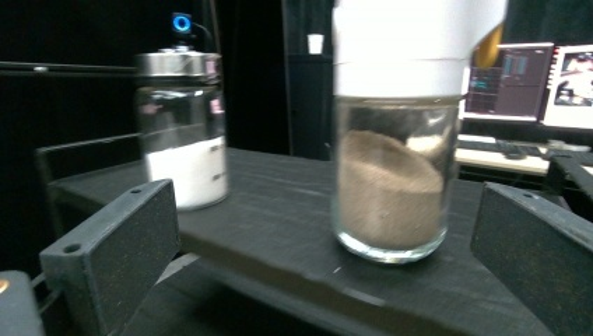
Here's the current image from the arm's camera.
What's the front-to-back distance from the surface at (95, 122) to the surface at (315, 79), relative to the camera? Reply in plain English.
Answer: 58.7 cm, approximately.
What's the 3D distance the surface at (115, 97) to the surface at (297, 62)? Reply in plain English.
Answer: That's roughly 85.7 cm.
Which is further into the scene, the surface at (62, 23) or the surface at (115, 97)? Reply in plain English.
Answer: The surface at (115, 97), it's more distant.
Tell me the depth offset from the surface at (65, 45) to the surface at (297, 62). Reply in plain English.
Answer: Something like 64.3 cm.
Estimate the distance that separates the surface at (315, 79) and the surface at (30, 27). Reply in plain English.
Answer: Around 112.7 cm.
How far does the camera sit from the surface at (30, 27)? Reply in plain English.
Answer: The surface at (30, 27) sits about 83.1 cm away.
The surface at (62, 23) from the surface at (65, 45), distance? Reply in plain English.
Answer: My estimate is 6.2 cm.
